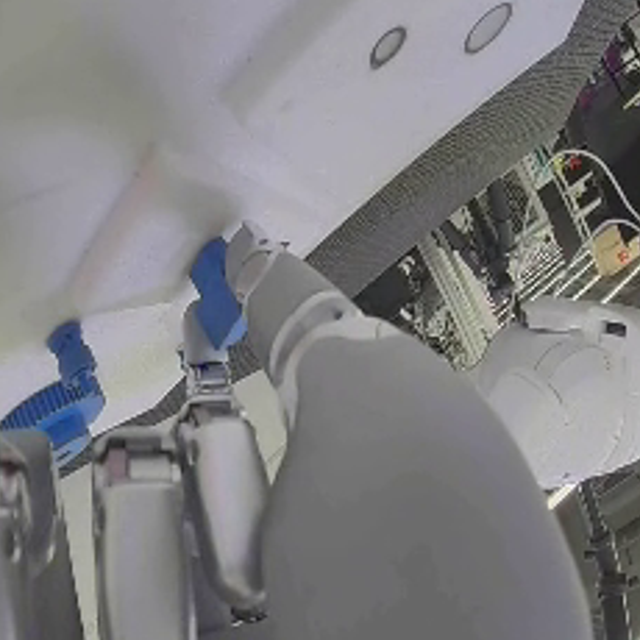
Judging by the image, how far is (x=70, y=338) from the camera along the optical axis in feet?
0.38

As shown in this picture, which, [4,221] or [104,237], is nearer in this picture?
[4,221]

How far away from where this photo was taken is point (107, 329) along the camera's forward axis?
14.2 cm

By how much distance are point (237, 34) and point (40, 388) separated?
138mm

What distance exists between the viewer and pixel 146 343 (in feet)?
0.61

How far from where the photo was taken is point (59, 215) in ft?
0.25

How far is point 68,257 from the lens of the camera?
3.57 inches

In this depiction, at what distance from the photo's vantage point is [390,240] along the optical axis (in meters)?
0.45

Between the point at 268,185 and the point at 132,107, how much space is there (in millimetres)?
67

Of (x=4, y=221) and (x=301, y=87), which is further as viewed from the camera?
(x=301, y=87)

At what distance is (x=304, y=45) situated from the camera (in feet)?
0.28

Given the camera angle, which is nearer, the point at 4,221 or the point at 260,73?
the point at 4,221

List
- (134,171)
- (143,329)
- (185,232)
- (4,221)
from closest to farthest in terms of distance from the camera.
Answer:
(4,221) < (134,171) < (185,232) < (143,329)

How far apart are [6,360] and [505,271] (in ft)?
2.45

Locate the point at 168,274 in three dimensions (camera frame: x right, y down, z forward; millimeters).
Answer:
(-59, -16, 141)

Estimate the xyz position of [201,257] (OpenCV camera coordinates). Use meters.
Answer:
(-0.044, -0.020, 0.137)

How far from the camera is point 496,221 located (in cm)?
66.1

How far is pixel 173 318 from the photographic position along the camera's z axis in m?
0.19

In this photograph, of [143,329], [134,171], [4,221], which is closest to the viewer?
[4,221]

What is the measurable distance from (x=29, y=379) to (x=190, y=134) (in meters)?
0.10

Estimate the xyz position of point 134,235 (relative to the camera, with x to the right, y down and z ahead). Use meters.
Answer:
(-0.055, -0.022, 0.106)

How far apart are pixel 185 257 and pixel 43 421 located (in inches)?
3.40

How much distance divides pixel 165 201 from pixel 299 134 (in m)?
0.04
